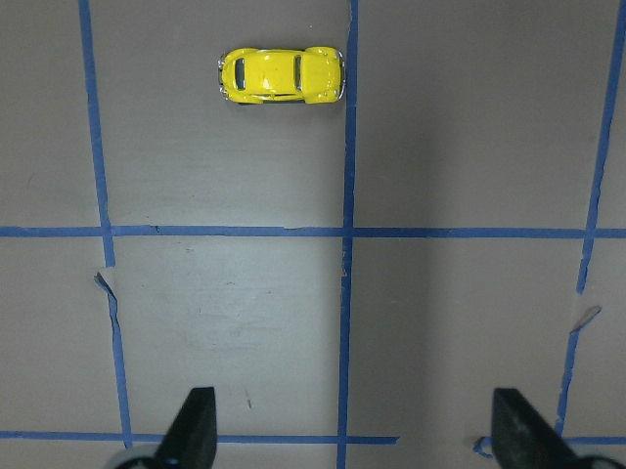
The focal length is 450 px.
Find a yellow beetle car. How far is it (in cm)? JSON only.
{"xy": [255, 75], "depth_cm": 38.8}
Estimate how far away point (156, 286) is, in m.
0.466
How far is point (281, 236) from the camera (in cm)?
45.3
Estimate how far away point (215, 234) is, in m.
0.452
